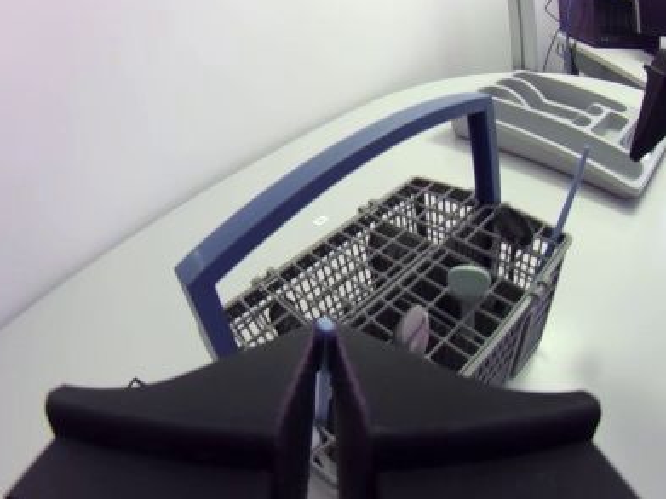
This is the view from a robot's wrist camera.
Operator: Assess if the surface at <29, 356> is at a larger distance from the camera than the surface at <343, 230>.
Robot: Yes
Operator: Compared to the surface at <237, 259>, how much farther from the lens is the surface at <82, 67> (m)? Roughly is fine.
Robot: My estimate is 0.30 meters.
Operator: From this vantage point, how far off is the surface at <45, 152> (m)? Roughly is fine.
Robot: I'd estimate 0.46 meters.
